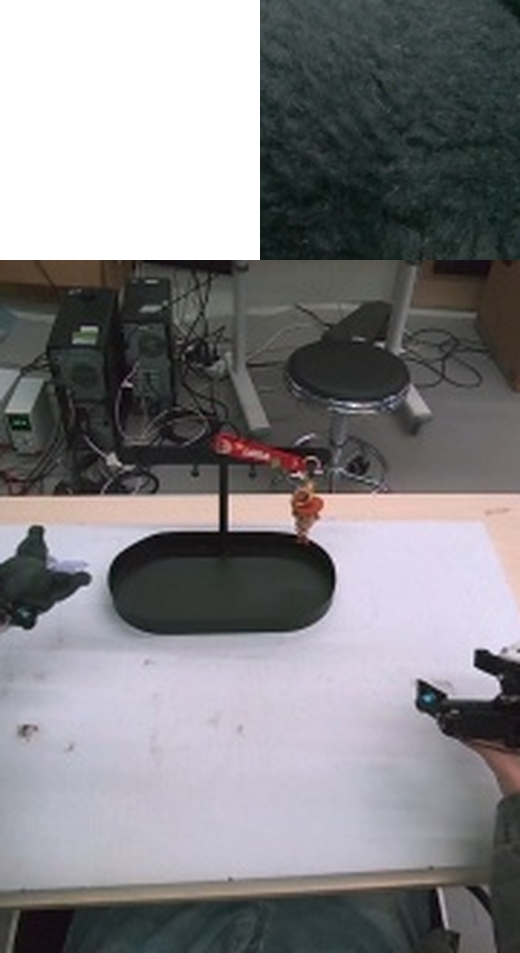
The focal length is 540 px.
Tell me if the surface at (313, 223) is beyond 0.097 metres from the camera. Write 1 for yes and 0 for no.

0

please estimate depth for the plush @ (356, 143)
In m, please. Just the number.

0.066

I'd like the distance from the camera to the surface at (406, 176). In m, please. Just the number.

0.066

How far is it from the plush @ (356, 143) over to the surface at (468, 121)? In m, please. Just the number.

0.014

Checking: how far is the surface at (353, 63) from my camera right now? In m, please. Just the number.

0.069

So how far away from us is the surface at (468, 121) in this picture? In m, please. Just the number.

0.070

